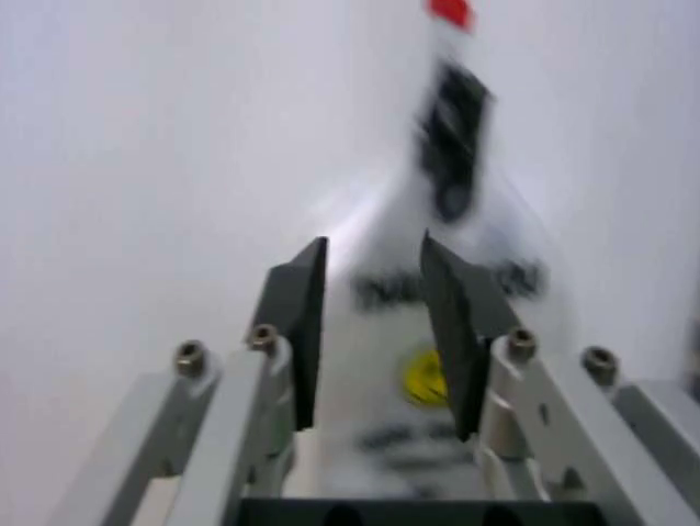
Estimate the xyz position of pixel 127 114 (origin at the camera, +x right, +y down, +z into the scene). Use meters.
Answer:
(-0.210, -0.105, 0.333)

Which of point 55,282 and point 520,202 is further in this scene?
point 520,202

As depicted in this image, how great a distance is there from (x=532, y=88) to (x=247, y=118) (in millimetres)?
350

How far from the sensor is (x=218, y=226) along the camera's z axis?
371mm

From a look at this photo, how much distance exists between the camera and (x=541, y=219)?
481 millimetres

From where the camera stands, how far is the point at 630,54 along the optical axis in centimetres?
48.1

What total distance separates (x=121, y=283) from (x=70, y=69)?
0.15m

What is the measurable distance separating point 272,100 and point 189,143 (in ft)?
0.29

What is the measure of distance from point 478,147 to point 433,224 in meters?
0.08

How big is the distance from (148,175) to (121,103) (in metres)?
0.05

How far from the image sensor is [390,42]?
39.0cm

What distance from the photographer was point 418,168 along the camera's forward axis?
39.8 cm

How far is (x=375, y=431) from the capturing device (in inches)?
16.79

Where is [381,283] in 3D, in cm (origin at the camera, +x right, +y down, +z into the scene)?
(3.6, 1.8, 40.1)

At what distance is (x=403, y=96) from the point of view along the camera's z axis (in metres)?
0.40

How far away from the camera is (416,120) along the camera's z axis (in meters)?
0.41

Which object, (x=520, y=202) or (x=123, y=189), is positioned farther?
(x=520, y=202)

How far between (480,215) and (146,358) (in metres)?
0.39

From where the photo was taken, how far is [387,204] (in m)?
0.39

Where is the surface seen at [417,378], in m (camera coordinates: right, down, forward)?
(0.082, 0.105, 0.431)
